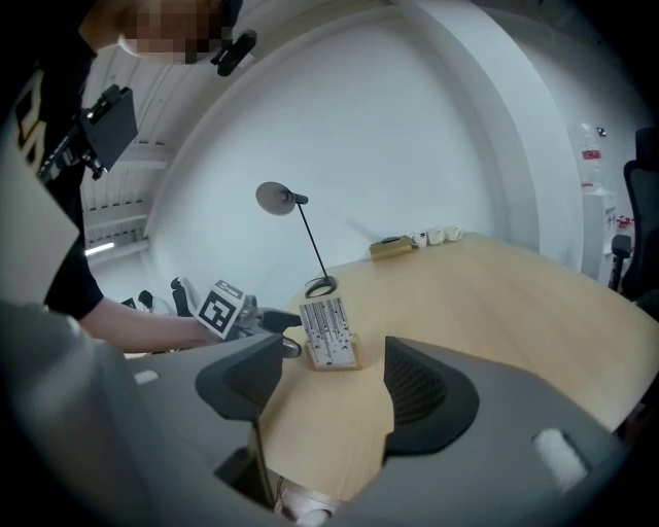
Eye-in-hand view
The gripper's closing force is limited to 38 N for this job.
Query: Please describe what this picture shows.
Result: A wide-angle view past dark gripper jaws shows a light wooden table with a lamp and a patterned panel on a wooden stand, while a person in dark clothing holds a device bearing a square black-and-white marker at the left.
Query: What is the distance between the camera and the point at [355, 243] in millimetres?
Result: 988 mm
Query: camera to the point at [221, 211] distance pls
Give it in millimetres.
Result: 1292 mm
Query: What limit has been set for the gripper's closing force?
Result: 38 N
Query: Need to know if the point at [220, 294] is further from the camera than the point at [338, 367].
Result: Nope
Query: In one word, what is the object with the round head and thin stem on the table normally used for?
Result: Lighting
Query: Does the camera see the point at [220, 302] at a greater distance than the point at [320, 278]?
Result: Nope
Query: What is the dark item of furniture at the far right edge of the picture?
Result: A black office chair
